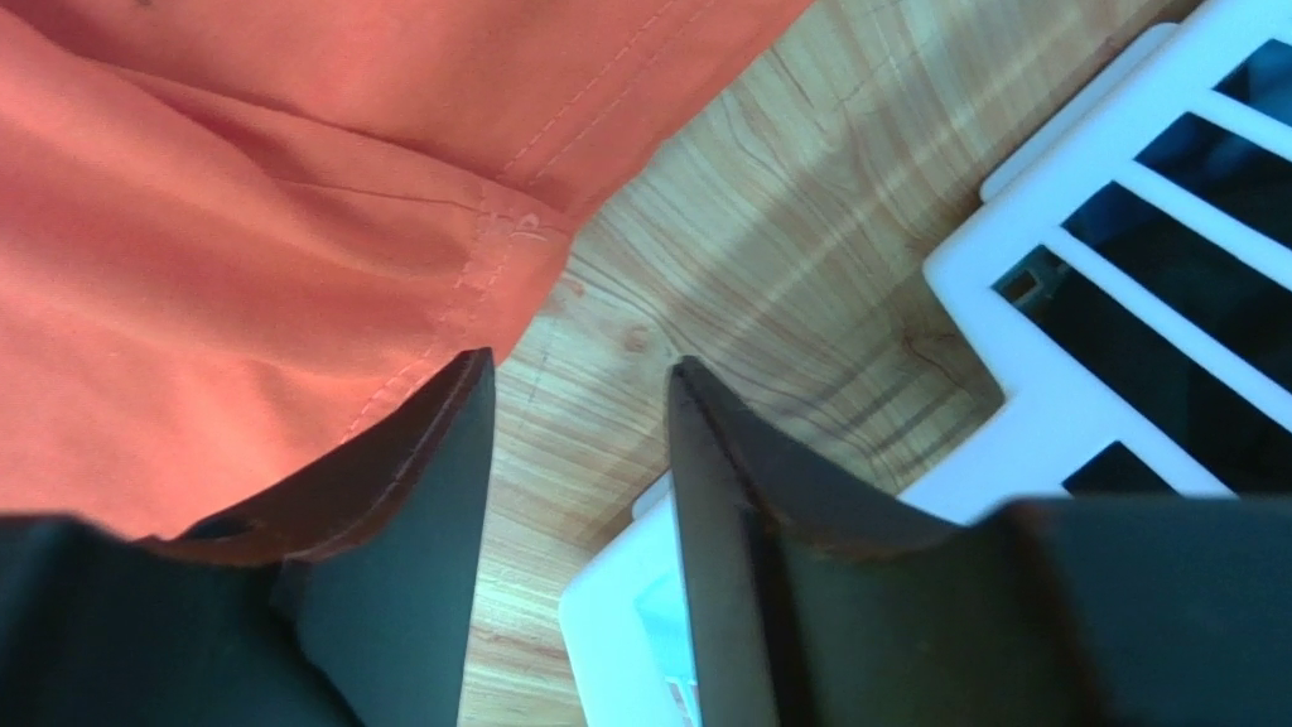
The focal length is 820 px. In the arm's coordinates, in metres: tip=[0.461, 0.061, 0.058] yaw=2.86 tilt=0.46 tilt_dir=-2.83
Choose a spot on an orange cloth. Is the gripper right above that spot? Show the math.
Orange cloth: pixel (235, 75)
Going straight down, the gripper lands at: (526, 276)
Gap right in the image ~ -0.046 m
Gap up in the image ~ 0.048 m
Image right, in the arm's axes = (cos(yaw), sin(yaw)) = (cos(2.86), sin(2.86)) = (-0.961, 0.278)
Image up, in the arm's axes = (-sin(yaw), cos(yaw)) = (-0.278, -0.961)
Move = gap right * image right + gap up * image up = -0.046 * (-0.961, 0.278) + 0.048 * (-0.278, -0.961) = (0.031, -0.059) m
Goal = tip + move = (0.461, 0.061) + (0.031, -0.059) = (0.492, 0.002) m
Distance to move = sqrt(0.031**2 + (-0.059)**2) = 0.067 m
Lined up (within 0.02 m)? 0.067 >= 0.02, so no
